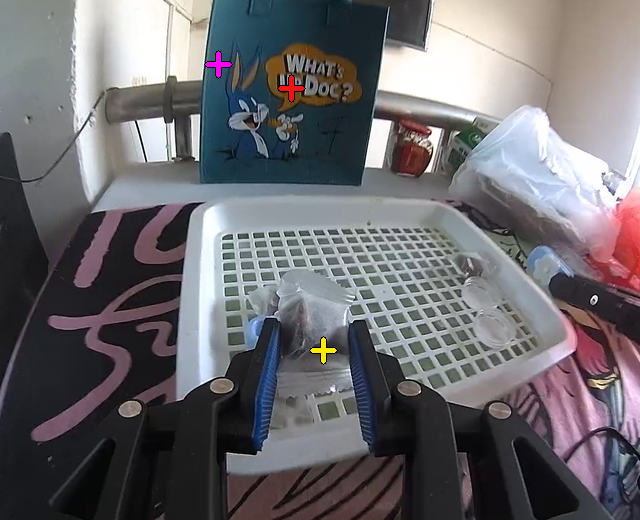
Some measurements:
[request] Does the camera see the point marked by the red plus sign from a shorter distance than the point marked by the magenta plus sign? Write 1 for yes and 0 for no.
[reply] 0
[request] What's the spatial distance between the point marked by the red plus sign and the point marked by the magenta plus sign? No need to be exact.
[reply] 0.11 meters
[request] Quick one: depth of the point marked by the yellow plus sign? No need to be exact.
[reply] 0.12 meters
